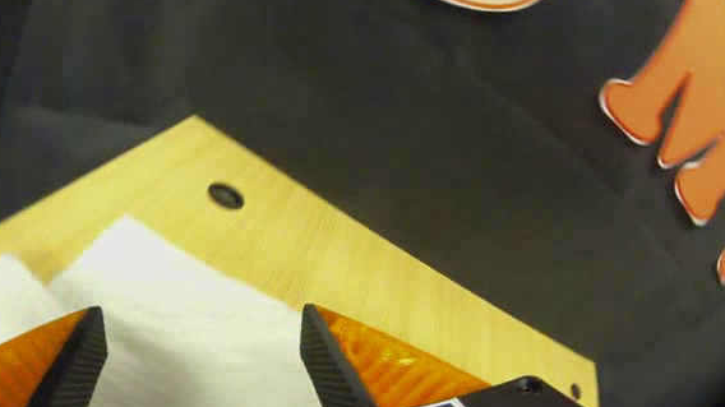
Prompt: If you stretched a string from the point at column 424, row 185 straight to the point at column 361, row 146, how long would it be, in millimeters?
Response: 123 mm

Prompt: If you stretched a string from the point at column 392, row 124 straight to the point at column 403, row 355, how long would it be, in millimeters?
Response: 513 mm

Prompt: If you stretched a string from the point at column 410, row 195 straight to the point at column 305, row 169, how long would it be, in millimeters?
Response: 177 mm

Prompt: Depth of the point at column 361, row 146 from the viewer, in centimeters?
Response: 62.4 cm

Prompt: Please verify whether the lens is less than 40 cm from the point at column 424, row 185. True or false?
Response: false

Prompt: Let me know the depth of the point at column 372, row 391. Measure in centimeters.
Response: 10.1 cm

